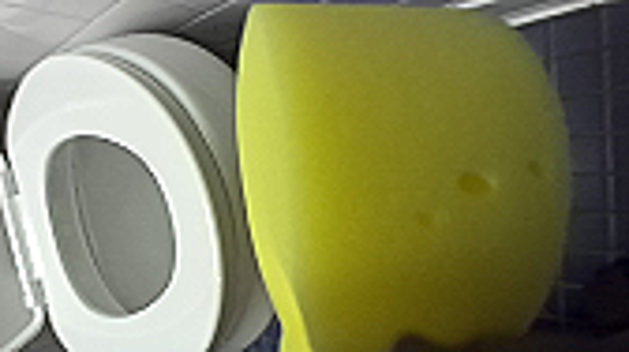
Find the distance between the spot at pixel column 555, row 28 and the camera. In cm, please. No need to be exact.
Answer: 43 centimeters
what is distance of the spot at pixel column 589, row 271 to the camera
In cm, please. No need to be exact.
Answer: 44 centimeters
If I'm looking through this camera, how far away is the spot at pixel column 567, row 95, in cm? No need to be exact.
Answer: 44 centimeters
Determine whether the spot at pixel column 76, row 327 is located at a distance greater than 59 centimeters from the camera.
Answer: no
